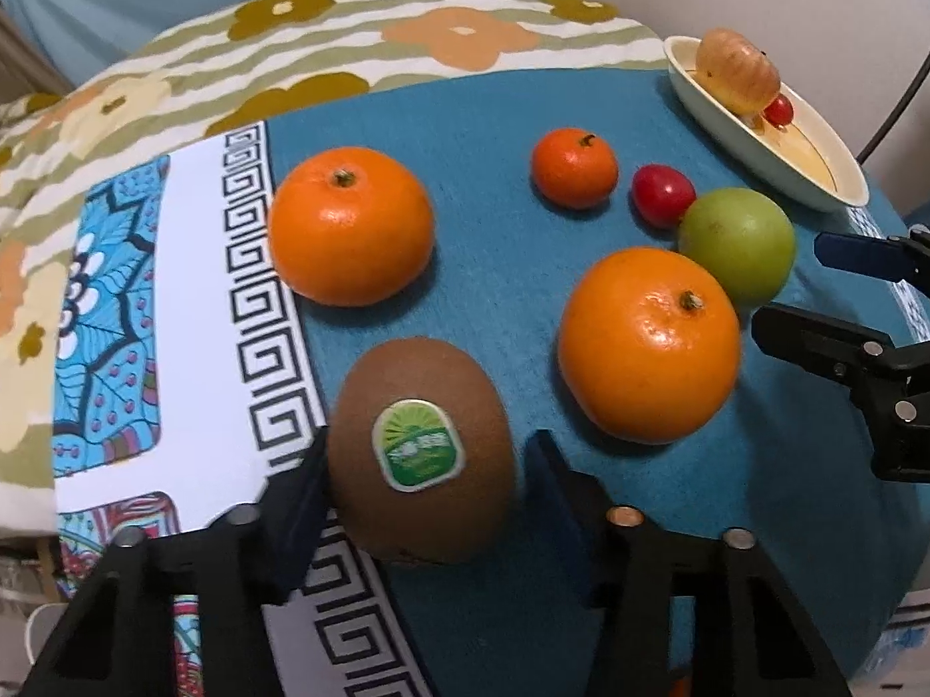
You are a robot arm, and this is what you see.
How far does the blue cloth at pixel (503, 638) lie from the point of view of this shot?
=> 9.7cm
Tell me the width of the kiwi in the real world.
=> 4.6cm
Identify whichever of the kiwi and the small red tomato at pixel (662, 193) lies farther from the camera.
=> the small red tomato
